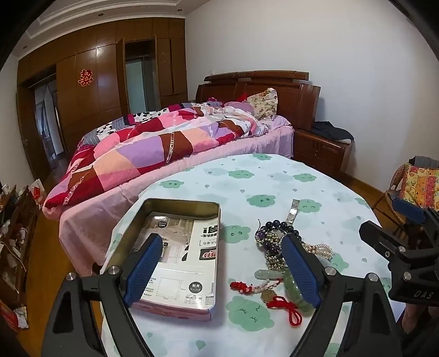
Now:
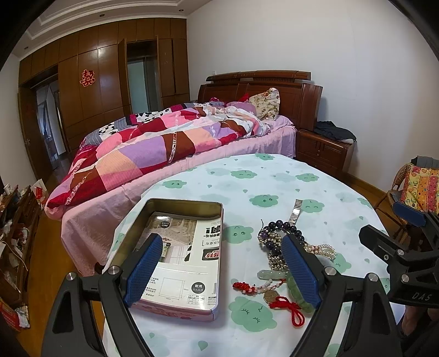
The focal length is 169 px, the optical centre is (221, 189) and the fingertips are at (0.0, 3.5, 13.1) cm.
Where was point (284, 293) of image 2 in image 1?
[282, 293]
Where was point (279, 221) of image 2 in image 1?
[277, 221]
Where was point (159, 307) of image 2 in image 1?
[157, 306]
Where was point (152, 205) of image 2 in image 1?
[149, 205]
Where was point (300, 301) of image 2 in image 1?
[298, 300]
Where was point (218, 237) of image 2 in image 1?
[215, 236]
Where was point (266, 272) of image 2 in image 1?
[263, 272]
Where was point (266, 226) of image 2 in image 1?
[263, 226]
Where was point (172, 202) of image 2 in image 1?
[169, 202]
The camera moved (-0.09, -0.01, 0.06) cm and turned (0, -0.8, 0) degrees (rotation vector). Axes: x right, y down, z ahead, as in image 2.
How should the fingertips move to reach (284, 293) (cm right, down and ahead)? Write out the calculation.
Match in image 1: (282, 293)
Lens distortion: too large to triangulate
Estimated depth ≈ 19.4 cm
Right of the camera ≈ 9.0 cm
Down from the camera ≈ 14.9 cm
Offset = (right, down, depth) - fingertips = (9.0, 14.9, 19.4) - (0.0, 3.5, 13.1) = (9.0, 11.4, 6.3) cm
Would closing now pinch that exact spot? no
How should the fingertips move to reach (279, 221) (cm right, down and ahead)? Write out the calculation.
Match in image 1: (277, 221)
Lens distortion: small
With the camera's turn undone = (277, 221) rotated by (0, 0.8, 0) degrees = (280, 221)
Disparity in x = 280 - 279 = 1 px, too small to triangulate
Estimated depth ≈ 29.2 cm
Right of the camera ≈ 10.7 cm
Down from the camera ≈ 5.9 cm
Offset = (right, down, depth) - fingertips = (10.7, 5.9, 29.2) - (0.0, 3.5, 13.1) = (10.7, 2.4, 16.1) cm
Would closing now pinch that exact spot? no
